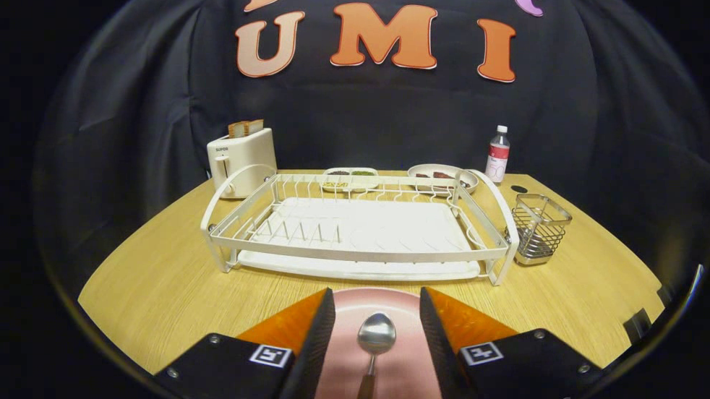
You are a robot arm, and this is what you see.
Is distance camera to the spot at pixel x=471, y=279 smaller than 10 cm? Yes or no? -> No
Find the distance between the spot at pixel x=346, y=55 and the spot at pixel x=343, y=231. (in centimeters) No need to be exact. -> 64
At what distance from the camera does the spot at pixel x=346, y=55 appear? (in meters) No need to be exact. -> 0.63
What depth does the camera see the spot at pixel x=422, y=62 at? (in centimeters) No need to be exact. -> 62
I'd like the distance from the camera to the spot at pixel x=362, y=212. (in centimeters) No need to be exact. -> 47
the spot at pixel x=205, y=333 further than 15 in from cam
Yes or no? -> No
